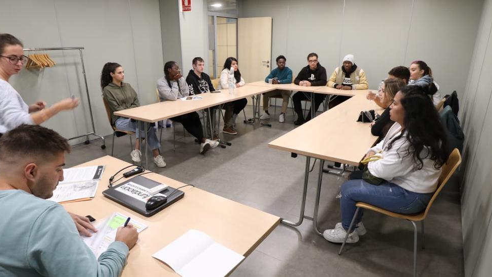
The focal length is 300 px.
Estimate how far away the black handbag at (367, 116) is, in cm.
296.3
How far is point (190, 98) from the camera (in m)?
4.19
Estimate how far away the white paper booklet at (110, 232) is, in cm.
121.8
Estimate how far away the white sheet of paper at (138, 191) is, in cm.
150.7
